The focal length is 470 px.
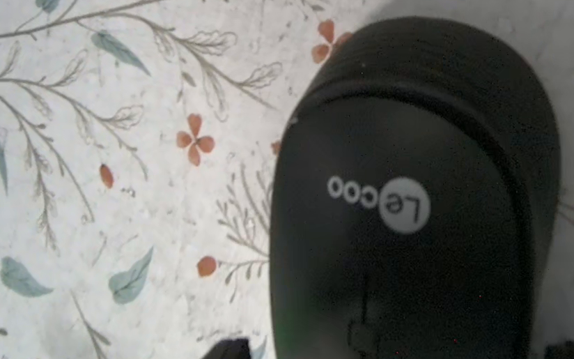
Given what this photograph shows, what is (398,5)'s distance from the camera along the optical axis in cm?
10.6

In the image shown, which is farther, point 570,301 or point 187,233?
point 187,233

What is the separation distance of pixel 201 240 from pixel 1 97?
0.348 feet

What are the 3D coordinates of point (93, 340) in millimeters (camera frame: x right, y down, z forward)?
(-63, 50, 195)

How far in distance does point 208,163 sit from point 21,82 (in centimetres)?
9.2

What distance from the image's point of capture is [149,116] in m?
0.162

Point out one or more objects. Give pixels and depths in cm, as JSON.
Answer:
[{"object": "black mouse", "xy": [403, 254], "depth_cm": 8.2}]

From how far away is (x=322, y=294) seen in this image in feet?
0.309

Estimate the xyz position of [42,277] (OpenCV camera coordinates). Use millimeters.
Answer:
(-86, 31, 208)

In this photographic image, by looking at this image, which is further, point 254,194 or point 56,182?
point 56,182

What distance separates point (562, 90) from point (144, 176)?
0.423 feet

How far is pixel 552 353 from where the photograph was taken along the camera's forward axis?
0.088 metres

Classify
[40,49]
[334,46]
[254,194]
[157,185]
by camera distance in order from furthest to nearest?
1. [40,49]
2. [157,185]
3. [254,194]
4. [334,46]

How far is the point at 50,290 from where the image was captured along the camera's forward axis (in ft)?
0.676

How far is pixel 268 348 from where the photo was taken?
5.83 inches

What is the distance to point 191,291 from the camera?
0.162 m

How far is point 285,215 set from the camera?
3.83 inches
